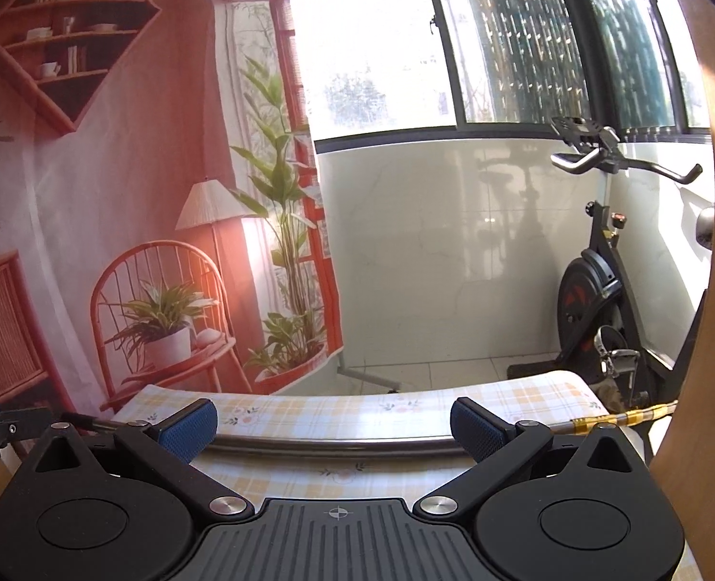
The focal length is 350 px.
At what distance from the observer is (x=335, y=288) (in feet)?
4.602

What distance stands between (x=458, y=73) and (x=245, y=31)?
918 millimetres

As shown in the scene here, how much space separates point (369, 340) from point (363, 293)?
21.8 cm

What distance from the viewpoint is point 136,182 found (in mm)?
747

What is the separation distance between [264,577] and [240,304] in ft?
3.520

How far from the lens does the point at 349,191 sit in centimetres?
143.7

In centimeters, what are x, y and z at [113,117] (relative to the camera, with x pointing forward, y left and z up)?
(66.3, 59.3, 44.7)

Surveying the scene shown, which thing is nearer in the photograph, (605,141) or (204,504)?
(204,504)

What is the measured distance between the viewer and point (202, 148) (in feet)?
2.917

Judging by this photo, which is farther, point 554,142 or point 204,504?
point 554,142

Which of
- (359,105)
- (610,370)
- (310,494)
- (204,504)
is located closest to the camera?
(204,504)

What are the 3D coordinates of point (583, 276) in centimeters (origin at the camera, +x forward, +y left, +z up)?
(110.6, -81.4, 6.4)

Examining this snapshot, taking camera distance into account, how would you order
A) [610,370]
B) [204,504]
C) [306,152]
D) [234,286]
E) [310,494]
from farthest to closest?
[306,152] → [234,286] → [610,370] → [310,494] → [204,504]

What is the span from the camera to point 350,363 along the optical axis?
5.360 ft

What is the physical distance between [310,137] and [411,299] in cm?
78.7

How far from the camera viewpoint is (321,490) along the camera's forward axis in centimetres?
41.5

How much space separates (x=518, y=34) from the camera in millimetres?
1296

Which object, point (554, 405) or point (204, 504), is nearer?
point (204, 504)

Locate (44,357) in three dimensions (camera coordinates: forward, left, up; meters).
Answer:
(0.572, 0.707, -0.137)

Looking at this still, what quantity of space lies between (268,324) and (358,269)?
20.23 inches

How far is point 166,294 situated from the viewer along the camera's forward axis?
84.8 cm

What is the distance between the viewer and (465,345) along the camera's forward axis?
1584 millimetres

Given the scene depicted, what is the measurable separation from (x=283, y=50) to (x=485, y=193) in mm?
970
